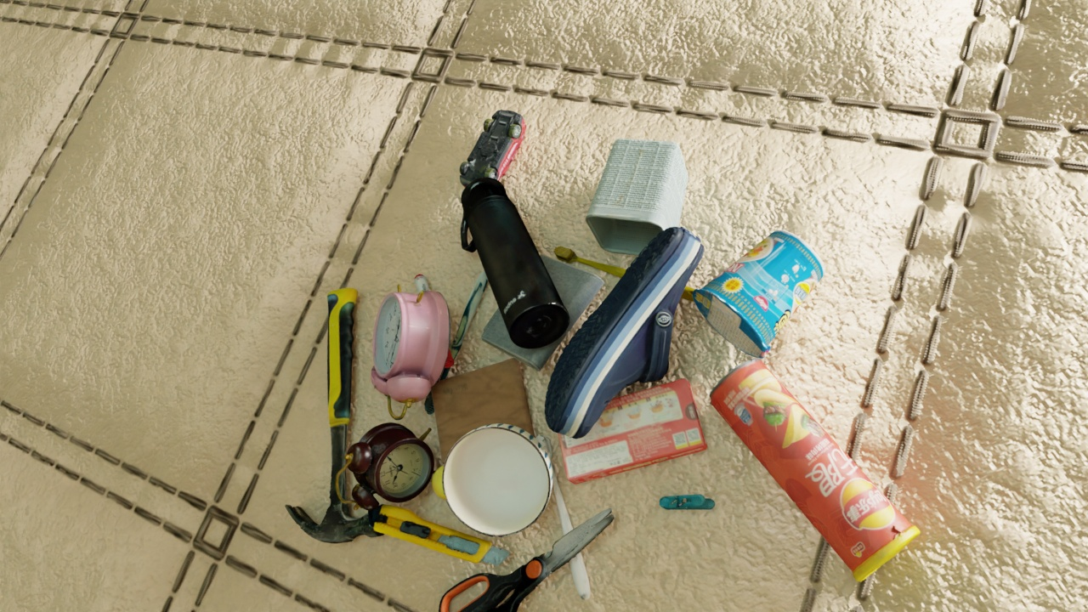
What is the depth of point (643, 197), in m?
0.852
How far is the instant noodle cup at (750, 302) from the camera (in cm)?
81.1
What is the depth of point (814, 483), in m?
0.707
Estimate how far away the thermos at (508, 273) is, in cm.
91.8
